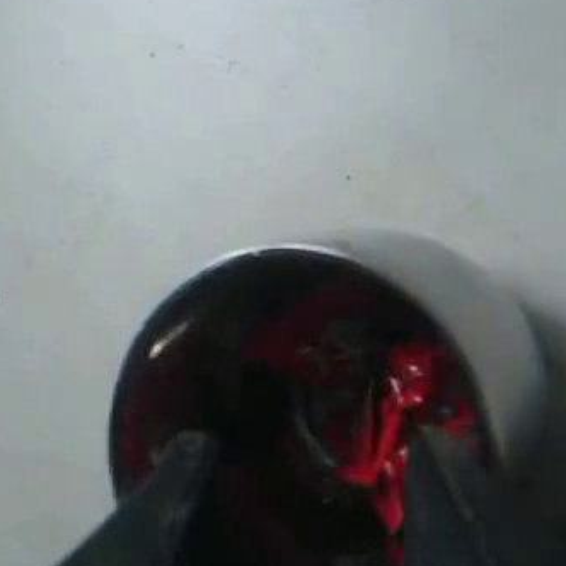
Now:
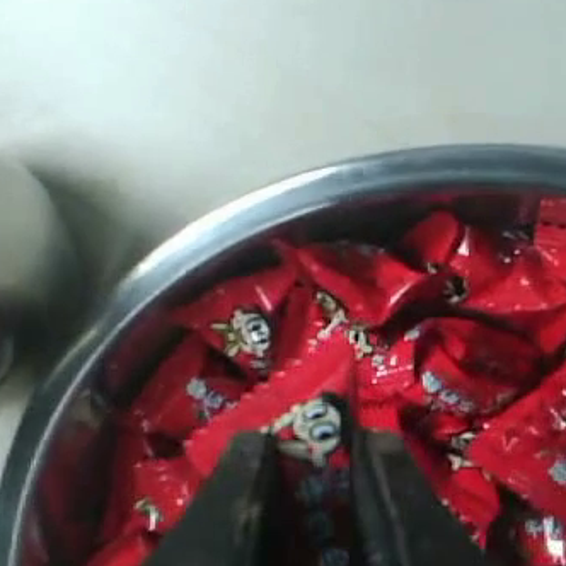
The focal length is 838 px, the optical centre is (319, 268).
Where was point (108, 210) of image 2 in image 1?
[563, 360]
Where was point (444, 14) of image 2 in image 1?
out of view
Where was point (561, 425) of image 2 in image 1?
out of view
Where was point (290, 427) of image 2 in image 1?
moved
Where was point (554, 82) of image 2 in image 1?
out of view
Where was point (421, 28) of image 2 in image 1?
out of view
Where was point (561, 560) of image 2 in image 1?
out of view
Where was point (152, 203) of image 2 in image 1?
out of view
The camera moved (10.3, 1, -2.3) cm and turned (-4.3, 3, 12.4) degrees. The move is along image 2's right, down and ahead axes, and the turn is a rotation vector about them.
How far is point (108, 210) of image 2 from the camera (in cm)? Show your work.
Same point in image 1: (563, 360)
Lens distortion: small
Corrected for the turn = (563, 360) rotated by (4.3, -3, -12.4) degrees = (523, 248)
Disparity in x = 523 - 108 = 415 px
Pixels from centre = 523 - 319 = 204 px
Depth = (focal length * move right - pixels from centre * move ahead) / disparity = (838 * 10.3 - 204 * (-2.3)) / 415 = (8631.4 - (-469.2)) / 415 = 9100.6 / 415 = 21.9 cm
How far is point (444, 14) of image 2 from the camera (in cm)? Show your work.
Same point in image 1: out of view, so can't triangulate
Estimated depth ~ 18.7 cm
